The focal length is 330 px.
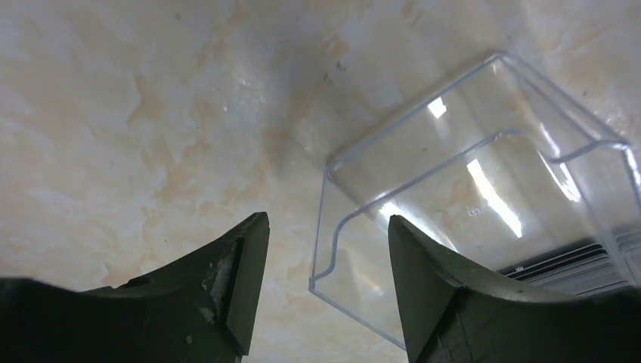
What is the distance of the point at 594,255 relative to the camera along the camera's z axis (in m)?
0.183

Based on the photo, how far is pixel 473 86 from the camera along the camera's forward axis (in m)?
0.127

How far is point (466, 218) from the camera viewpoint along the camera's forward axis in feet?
0.568

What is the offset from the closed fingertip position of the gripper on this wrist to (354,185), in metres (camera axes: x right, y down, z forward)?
(0.014, -0.017, 0.014)

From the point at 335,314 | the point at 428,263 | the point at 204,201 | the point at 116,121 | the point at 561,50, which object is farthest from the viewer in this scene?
the point at 335,314

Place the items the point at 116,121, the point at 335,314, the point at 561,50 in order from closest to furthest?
1. the point at 561,50
2. the point at 116,121
3. the point at 335,314

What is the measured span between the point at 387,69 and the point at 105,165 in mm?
144

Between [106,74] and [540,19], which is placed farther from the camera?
[106,74]

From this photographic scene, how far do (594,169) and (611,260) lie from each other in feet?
0.249

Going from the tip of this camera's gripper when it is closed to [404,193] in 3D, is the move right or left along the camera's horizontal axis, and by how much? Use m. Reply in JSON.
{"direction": "right", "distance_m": 0.040}

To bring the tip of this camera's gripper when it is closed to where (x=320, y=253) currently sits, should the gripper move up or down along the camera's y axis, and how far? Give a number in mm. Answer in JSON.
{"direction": "down", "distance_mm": 24}

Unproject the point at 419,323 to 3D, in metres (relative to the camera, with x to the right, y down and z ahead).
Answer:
(0.029, 0.044, 0.101)

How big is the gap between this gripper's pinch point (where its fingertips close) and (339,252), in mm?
53

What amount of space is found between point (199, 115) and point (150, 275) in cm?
8.1

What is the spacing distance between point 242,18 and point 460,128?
0.097m

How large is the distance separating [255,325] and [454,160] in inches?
8.04

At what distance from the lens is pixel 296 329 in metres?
0.264

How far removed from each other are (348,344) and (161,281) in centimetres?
24.0

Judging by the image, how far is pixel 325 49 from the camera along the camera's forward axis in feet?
0.398

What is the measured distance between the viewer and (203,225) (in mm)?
188

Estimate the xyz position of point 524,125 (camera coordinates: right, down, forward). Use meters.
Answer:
(0.084, -0.024, 0.136)

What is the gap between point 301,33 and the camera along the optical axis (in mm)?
118

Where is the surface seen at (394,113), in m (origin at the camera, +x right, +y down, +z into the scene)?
(0.029, -0.028, 0.137)

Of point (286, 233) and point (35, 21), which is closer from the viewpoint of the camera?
point (35, 21)

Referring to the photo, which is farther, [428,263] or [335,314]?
[335,314]

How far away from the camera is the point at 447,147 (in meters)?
0.146

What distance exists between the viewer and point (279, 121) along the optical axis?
14.2 centimetres
